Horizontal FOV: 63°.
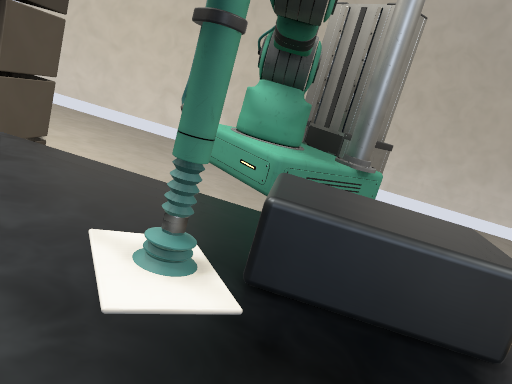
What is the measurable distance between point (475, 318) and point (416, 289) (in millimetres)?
50

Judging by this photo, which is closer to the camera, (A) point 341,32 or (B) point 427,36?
(A) point 341,32

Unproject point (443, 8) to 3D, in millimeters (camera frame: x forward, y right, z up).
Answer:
(6524, 2931, 2868)

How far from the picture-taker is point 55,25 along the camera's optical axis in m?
2.068

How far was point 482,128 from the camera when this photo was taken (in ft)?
22.280

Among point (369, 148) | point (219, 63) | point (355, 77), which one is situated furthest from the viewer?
point (355, 77)

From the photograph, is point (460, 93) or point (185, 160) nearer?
point (185, 160)

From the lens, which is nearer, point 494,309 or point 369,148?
point 494,309

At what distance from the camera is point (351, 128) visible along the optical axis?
0.987 meters

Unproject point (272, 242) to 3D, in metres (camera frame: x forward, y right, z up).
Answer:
(0.334, 0.013, -0.040)

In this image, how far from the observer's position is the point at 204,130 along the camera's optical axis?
0.618ft

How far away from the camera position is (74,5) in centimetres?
727.6

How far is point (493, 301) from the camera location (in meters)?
0.320

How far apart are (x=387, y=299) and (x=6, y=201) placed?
34.3cm

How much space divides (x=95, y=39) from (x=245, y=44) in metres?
2.674

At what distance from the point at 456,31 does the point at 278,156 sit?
7052 millimetres

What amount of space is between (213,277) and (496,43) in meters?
7.729

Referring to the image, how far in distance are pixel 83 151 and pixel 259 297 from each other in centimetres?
415.4

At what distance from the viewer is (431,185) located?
707.4 centimetres

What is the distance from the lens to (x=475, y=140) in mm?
6841

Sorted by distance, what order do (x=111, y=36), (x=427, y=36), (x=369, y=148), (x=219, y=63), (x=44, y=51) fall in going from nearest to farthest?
(x=219, y=63), (x=369, y=148), (x=44, y=51), (x=427, y=36), (x=111, y=36)

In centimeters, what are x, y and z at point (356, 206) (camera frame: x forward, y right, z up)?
(38.3, 9.2, -1.3)

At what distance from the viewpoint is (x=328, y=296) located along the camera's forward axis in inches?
13.25
